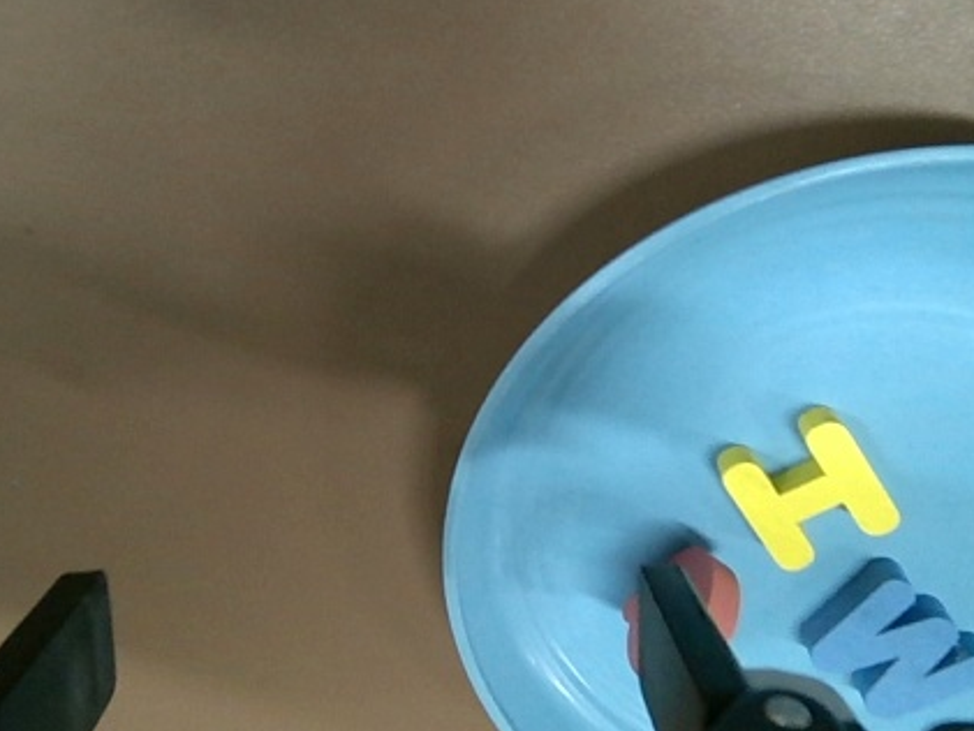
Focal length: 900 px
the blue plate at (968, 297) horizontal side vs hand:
Right
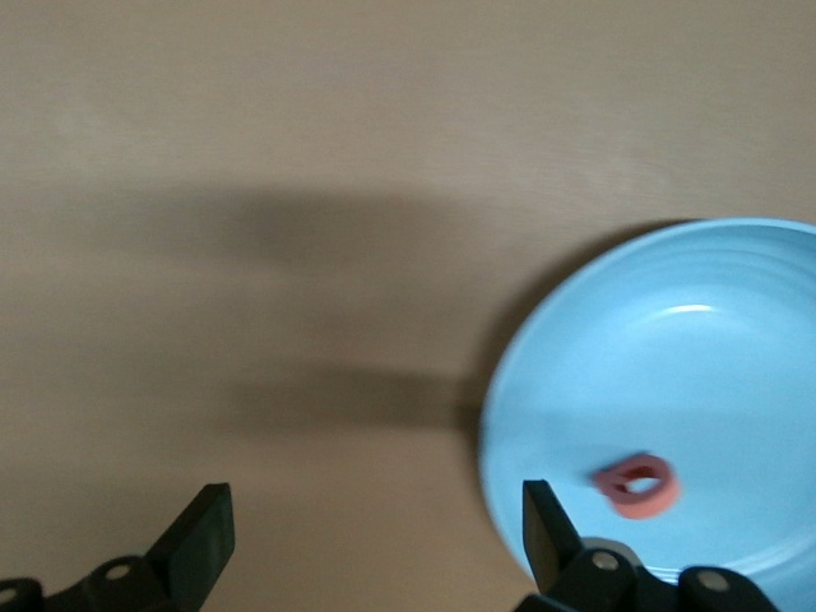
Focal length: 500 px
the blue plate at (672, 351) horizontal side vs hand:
Right
